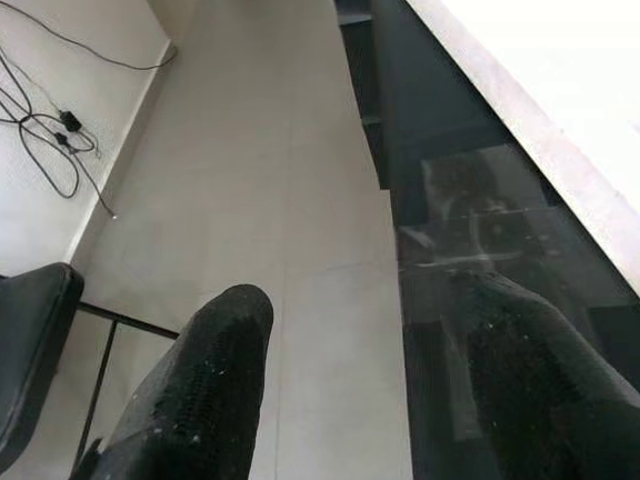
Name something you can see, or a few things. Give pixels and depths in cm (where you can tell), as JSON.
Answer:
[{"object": "black table", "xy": [437, 189], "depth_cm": 26.9}, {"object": "pale floor", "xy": [293, 198]}]

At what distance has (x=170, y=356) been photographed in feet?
0.251

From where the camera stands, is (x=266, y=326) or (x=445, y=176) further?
(x=445, y=176)

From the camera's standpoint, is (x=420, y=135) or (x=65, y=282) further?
(x=65, y=282)

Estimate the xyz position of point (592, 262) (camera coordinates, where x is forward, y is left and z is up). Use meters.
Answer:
(0.206, -0.127, -0.011)

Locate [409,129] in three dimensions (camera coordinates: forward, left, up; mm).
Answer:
(309, -61, 76)

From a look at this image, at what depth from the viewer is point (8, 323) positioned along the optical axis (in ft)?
2.828

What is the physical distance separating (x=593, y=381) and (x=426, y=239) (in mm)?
187

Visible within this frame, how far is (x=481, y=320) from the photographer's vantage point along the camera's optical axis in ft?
0.273

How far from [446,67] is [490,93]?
7.7 centimetres

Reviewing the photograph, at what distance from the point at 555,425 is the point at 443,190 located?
0.707 feet

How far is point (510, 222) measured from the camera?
9.35 inches

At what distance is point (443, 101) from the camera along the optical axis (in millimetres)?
315

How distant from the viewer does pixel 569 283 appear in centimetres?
20.5

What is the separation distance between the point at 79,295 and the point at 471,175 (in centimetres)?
87.3

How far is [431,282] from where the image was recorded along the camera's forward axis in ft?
0.749

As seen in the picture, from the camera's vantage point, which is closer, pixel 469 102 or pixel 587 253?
pixel 587 253

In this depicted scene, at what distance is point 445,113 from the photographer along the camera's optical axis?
30.7cm
